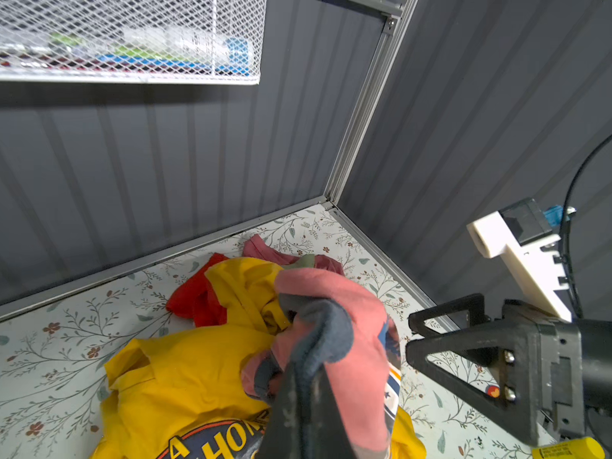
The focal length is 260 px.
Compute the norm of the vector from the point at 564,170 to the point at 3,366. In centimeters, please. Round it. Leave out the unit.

87

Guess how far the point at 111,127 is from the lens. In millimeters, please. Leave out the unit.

349

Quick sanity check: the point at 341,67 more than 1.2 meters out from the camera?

No

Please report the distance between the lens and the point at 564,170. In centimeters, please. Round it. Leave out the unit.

42

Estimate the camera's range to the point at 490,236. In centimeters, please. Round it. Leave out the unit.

21

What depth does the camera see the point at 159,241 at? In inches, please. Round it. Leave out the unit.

21

